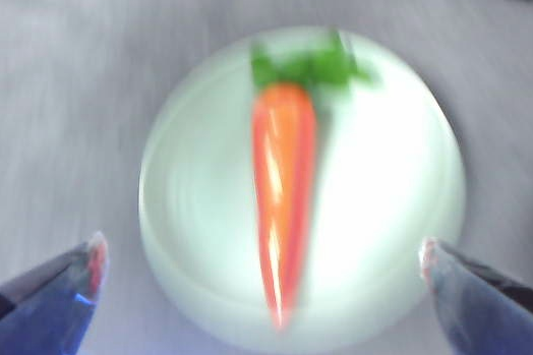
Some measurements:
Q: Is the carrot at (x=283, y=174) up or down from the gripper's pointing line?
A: down
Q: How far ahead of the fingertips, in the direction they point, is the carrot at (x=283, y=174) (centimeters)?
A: 13.8 cm
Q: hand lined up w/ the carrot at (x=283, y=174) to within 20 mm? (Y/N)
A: N
